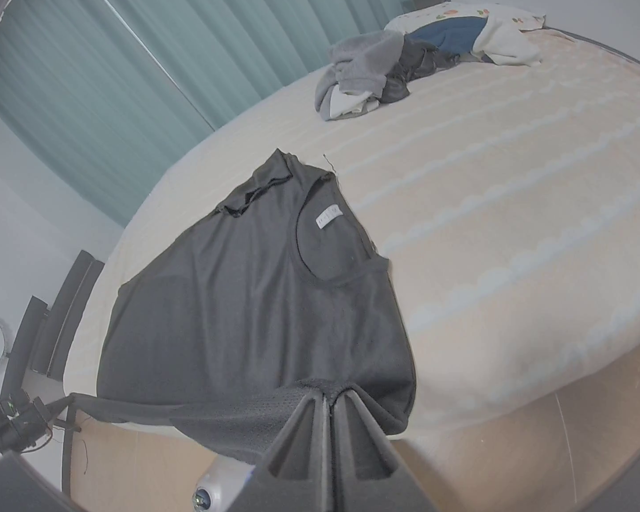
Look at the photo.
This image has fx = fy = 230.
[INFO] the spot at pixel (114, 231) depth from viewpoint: 196 centimeters
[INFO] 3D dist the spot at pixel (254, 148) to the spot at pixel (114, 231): 246 centimeters
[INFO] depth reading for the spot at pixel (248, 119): 91 centimeters
